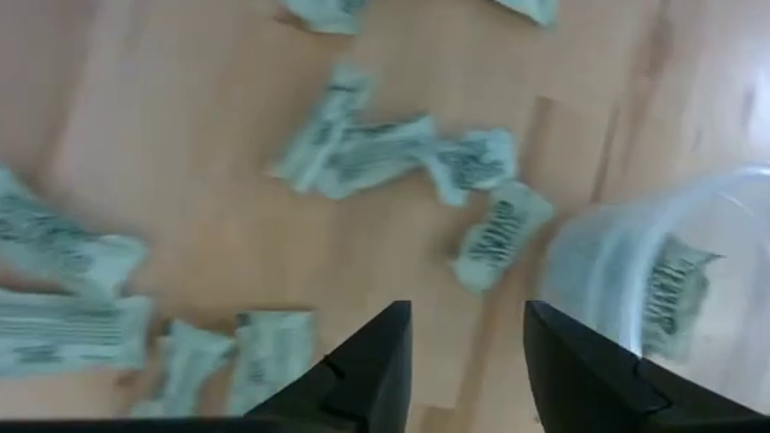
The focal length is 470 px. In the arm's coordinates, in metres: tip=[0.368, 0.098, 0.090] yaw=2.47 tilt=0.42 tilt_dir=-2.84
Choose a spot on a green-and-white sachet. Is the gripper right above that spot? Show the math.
Green-and-white sachet: pixel (33, 240)
Where the gripper would land: (404, 285)
Gap right in the picture ≈ -0.132 m
Gap up in the picture ≈ 0.019 m
Picture right, in the arm's axes = (cos(yaw), sin(yaw)) = (cos(2.47), sin(2.47)) = (-0.783, 0.622)
Picture up, in the arm's axes = (-sin(yaw), cos(yaw)) = (-0.622, -0.783)
Move = gap right × picture right + gap up × picture up = -0.132 × (-0.783, 0.622) + 0.019 × (-0.622, -0.783) = (0.092, -0.097) m
Target = tip + move = (0.368, 0.098) + (0.092, -0.097) = (0.460, 0.001) m
Length of the move = √(0.092² + (-0.097)²) = 0.134 m
Lined up (within 0.02 m)? 0.134 ≥ 0.02, so no
